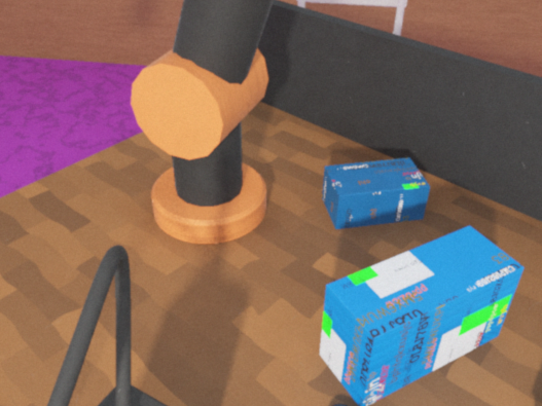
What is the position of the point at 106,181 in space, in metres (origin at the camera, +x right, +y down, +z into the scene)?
(-0.217, -0.029, 0.748)

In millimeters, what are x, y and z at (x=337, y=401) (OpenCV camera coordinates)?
(58, 171, 491)

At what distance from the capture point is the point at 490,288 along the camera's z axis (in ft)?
1.580

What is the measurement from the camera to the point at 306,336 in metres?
0.547

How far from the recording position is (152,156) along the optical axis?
0.796m

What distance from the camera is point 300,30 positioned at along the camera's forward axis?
807 millimetres

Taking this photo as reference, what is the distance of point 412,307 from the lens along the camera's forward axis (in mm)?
454

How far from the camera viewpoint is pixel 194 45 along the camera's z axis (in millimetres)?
530

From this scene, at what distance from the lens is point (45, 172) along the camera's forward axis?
7.971ft

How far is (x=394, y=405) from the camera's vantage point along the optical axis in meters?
0.489

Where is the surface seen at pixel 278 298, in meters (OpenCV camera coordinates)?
(0.007, 0.098, 0.585)

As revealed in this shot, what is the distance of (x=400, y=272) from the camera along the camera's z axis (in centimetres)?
48.5
